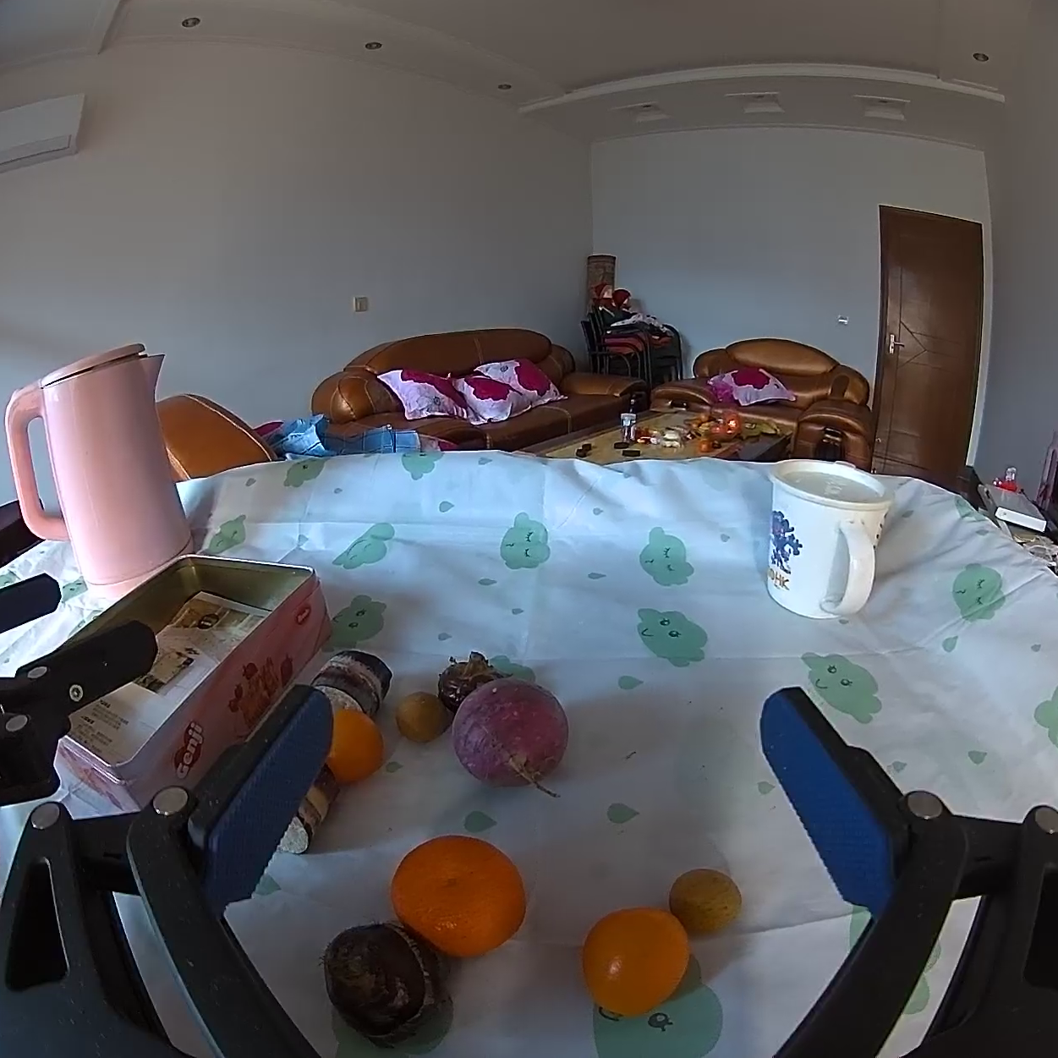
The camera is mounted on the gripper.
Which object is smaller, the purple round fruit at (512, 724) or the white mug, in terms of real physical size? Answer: the purple round fruit
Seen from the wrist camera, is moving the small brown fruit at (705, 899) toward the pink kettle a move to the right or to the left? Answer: left
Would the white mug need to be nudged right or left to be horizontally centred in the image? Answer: left
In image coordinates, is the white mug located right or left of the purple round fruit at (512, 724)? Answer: right
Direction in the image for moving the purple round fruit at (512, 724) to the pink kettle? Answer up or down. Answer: up
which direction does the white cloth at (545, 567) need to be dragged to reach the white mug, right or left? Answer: right
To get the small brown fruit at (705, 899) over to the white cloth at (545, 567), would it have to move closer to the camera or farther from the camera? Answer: farther
